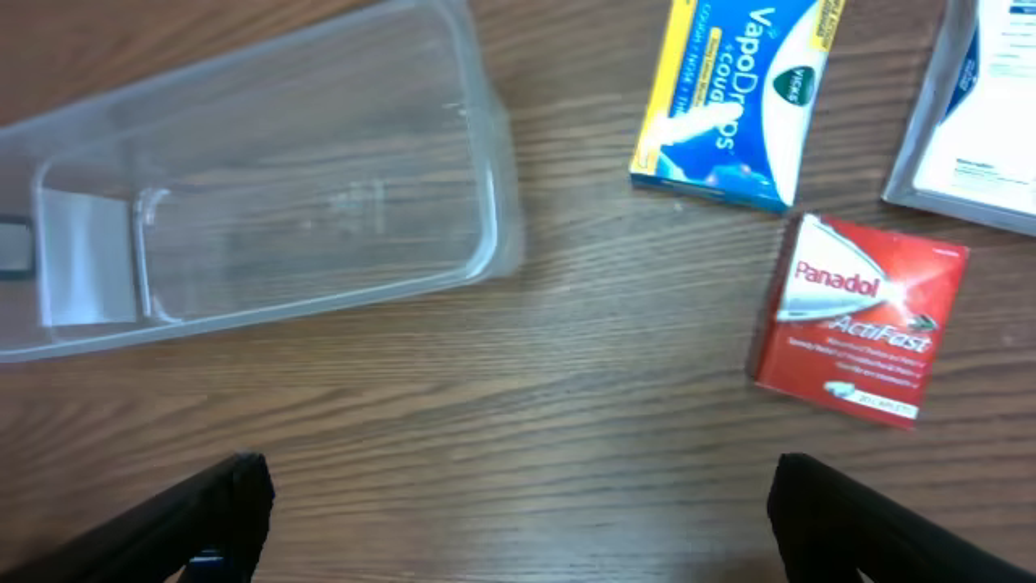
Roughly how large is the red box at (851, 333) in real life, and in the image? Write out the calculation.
True span ~ 8.5 cm
Opposite edges: (829, 407), (882, 232)
Span in the image = sqrt((882 - 829)**2 + (407 - 232)**2) = 183 px
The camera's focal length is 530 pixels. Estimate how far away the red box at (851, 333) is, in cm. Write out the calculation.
Distance = focal length * true span / span in the image = 530 * 8.5 / 183 = 24.6 cm
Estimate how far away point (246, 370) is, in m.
0.369
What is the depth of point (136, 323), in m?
0.381
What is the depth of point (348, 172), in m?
0.352
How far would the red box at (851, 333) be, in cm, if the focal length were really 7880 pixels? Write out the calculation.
Distance = focal length * true span / span in the image = 7880 * 8.5 / 183 = 366.0 cm
